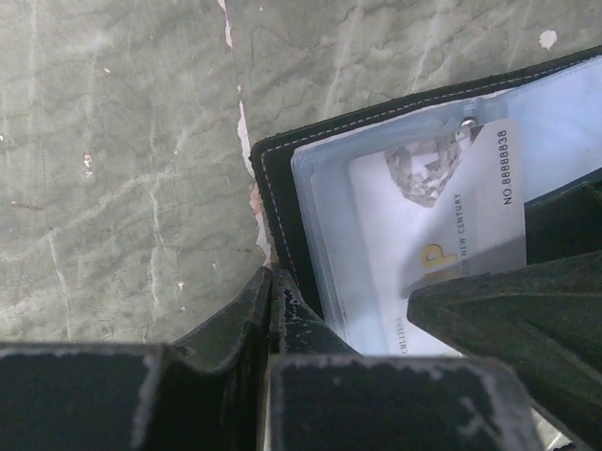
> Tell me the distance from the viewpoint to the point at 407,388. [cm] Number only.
3.2
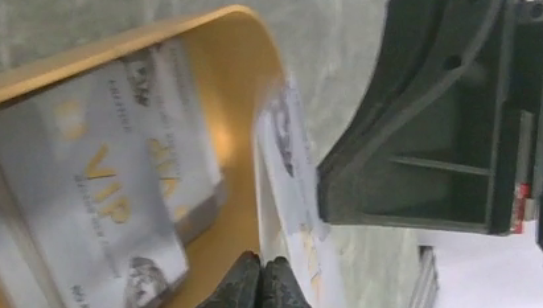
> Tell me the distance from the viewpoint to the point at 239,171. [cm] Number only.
28.9
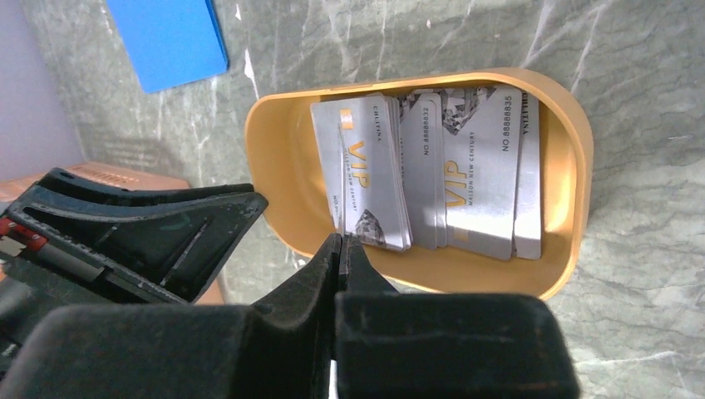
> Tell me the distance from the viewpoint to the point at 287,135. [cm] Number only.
24.6
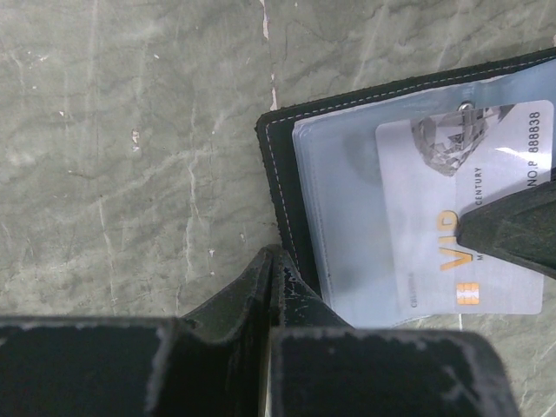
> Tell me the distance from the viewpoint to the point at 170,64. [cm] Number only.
12.3
